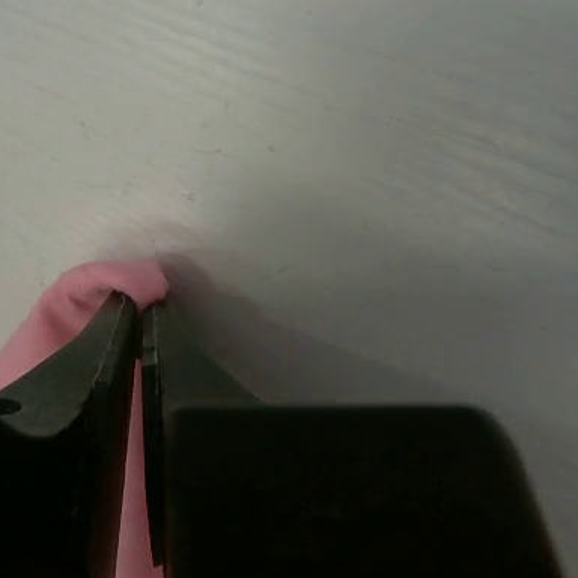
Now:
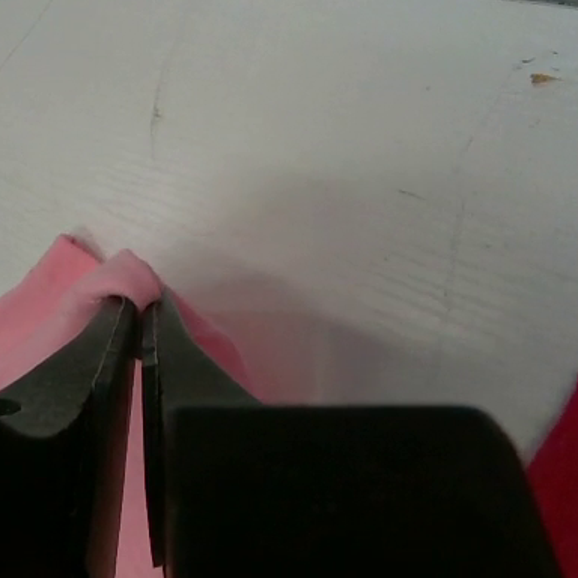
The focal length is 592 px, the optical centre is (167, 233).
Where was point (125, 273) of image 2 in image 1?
moved
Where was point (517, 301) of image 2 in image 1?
out of view
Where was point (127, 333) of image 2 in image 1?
on the gripper
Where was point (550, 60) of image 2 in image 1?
out of view
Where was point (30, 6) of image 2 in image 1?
out of view
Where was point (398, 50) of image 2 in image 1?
out of view
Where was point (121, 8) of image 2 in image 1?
out of view
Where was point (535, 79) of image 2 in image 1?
out of view
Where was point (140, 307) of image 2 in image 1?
on the gripper
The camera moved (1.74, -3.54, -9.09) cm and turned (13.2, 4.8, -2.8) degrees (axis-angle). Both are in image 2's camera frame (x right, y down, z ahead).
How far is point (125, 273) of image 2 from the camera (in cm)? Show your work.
In image 1: it moved, so can't triangulate
Estimated depth ≈ 14.5 cm
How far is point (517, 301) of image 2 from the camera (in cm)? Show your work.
In image 1: out of view, so can't triangulate
Estimated depth ≈ 16.5 cm
